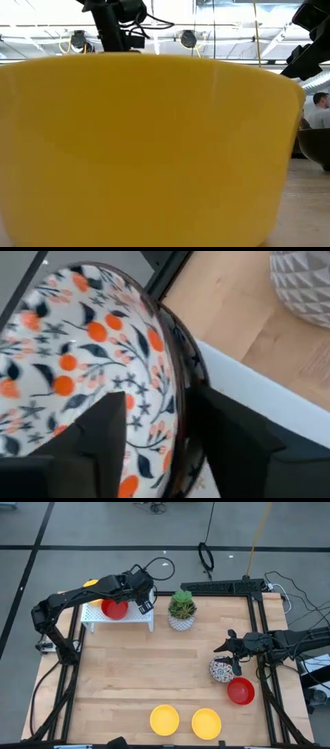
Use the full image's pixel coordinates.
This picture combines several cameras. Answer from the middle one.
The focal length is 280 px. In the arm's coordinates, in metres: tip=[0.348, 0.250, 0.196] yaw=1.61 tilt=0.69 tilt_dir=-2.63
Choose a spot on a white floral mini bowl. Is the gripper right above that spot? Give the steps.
White floral mini bowl: pixel (80, 344)
Spot straight below the gripper: (210, 410)
Error right in the image ≈ -0.047 m
Error up in the image ≈ 0.030 m
Image right, in the arm's axes = (cos(yaw), sin(yaw)) = (cos(1.61), sin(1.61)) = (-0.039, 0.999)
Image up, in the arm's axes = (-sin(yaw), cos(yaw)) = (-0.999, -0.039)
Move = error right · image right + error up · image up = -0.047 · (-0.039, 0.999) + 0.030 · (-0.999, -0.039) = (-0.028, -0.048) m
Goal = tip + move = (0.348, 0.250) + (-0.028, -0.048) = (0.320, 0.202) m
Distance to move = √((-0.028)² + (-0.048)²) = 0.056 m
Lined up (within 0.02 m)? 0.056 ≥ 0.02, so no
